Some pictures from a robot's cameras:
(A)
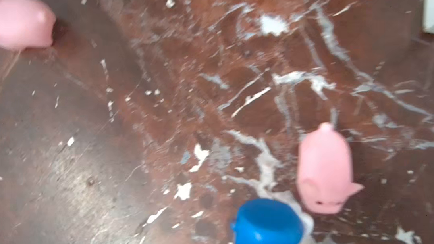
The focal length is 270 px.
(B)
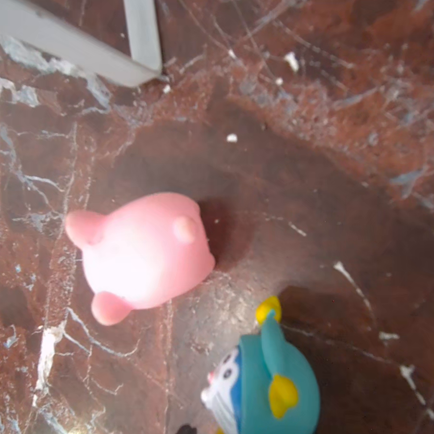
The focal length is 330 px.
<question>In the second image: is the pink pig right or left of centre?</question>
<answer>left</answer>
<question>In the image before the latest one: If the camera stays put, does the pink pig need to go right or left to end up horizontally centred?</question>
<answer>left</answer>
